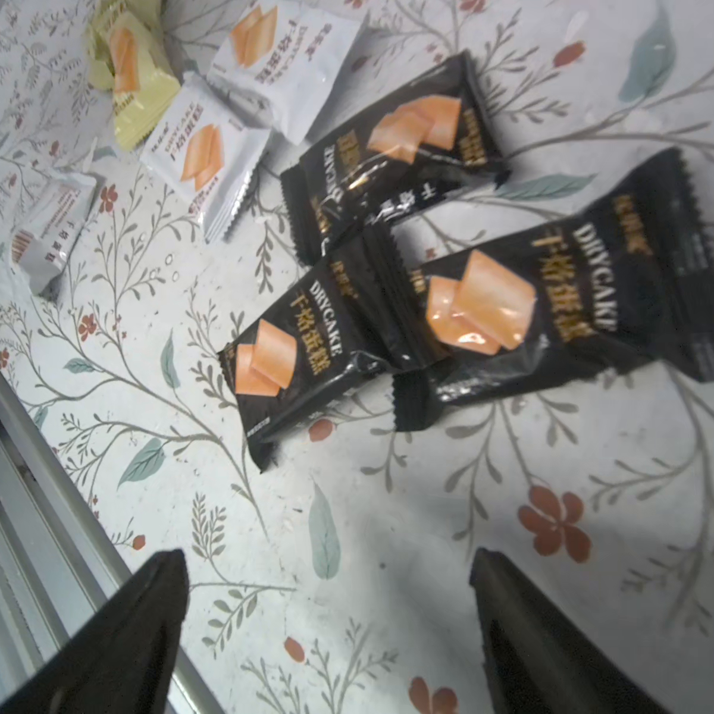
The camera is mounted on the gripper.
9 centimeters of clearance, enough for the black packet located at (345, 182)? Yes.
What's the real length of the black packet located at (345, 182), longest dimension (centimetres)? 8 centimeters.
